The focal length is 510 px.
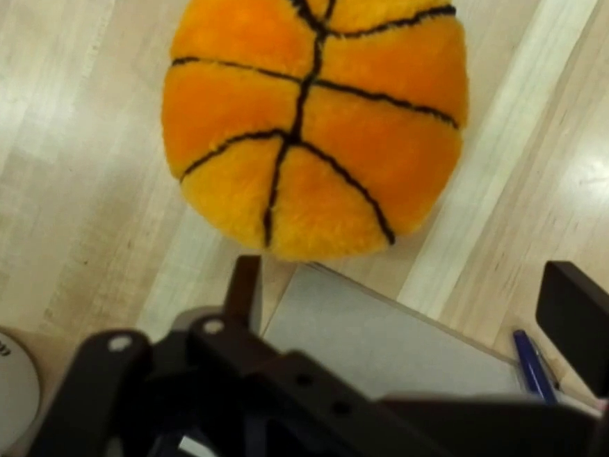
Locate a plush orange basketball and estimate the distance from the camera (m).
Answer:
(315, 116), 0.181 m

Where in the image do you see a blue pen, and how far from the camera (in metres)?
[533,366], 0.276 metres

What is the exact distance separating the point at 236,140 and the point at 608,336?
131 millimetres

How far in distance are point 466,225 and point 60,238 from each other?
0.763ft

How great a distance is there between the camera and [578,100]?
27.0cm

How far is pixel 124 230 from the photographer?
0.968 feet

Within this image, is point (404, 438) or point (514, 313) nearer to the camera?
point (404, 438)

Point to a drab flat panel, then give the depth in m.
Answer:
(378,346), 0.290 m

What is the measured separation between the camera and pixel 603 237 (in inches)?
10.94

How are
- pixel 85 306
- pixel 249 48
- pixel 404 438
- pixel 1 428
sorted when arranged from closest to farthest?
pixel 404 438, pixel 249 48, pixel 1 428, pixel 85 306

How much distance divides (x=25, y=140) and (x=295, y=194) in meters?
0.194

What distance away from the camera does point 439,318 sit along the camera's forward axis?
290 millimetres

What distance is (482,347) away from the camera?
288 mm

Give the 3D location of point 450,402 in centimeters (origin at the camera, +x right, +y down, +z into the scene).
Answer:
(2.7, 3.2, 9.4)

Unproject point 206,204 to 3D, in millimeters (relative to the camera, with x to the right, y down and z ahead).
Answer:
(-37, -9, 193)

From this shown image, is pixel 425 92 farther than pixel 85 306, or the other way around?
pixel 85 306

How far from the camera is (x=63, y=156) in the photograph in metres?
0.292

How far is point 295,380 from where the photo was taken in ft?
0.294

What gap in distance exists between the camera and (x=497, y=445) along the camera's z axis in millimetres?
84

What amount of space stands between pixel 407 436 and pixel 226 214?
0.128 metres
